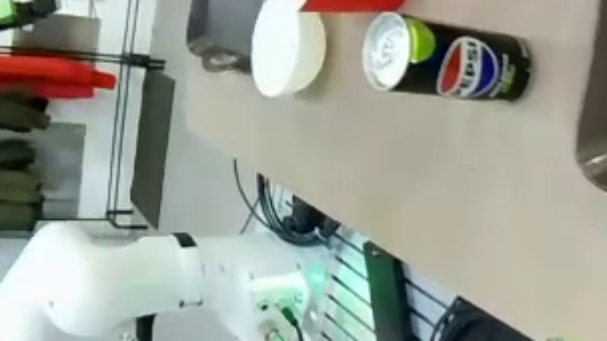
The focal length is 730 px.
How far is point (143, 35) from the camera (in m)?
4.725
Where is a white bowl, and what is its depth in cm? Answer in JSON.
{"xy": [289, 41], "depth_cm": 76.1}
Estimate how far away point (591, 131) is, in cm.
43.4
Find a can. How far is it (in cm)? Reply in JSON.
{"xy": [413, 55], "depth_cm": 45.1}
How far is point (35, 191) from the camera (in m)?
4.265
